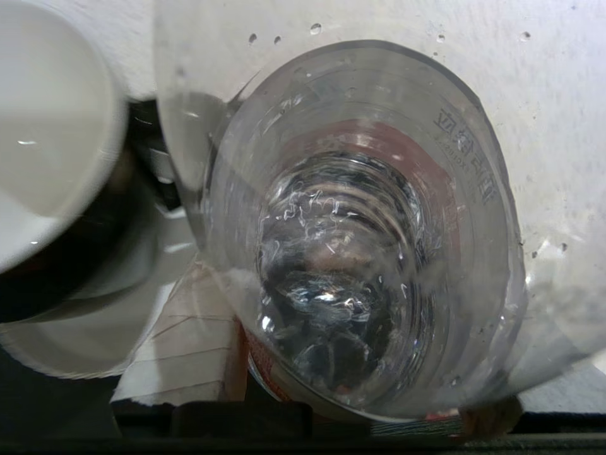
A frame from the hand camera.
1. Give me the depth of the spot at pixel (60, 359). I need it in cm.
17.1 cm
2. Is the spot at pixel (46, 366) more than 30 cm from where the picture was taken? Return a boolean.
False
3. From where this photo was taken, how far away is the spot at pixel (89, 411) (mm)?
168 mm
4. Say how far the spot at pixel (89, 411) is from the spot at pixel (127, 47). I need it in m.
0.199 m
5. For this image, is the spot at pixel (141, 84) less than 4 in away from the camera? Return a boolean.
False
